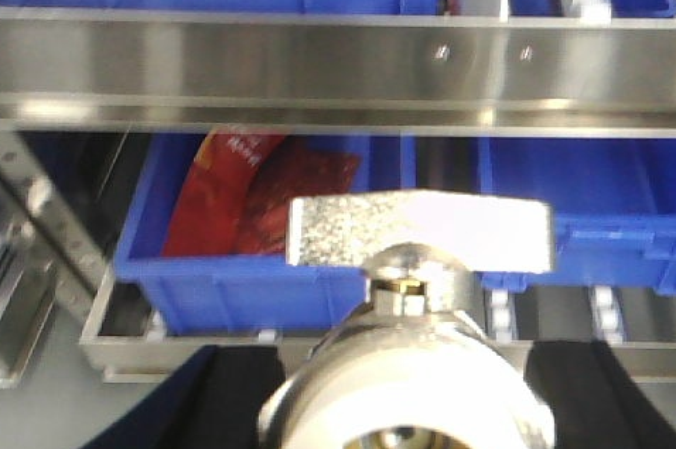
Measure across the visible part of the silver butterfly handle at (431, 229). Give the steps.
Physical span: about 6.4 cm
Endpoints: (289, 226), (553, 233)
Span in the image = sqrt((553 - 289)^2 + (233 - 226)^2) = 264 px
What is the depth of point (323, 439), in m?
0.095
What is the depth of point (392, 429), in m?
0.108
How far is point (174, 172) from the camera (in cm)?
96.0
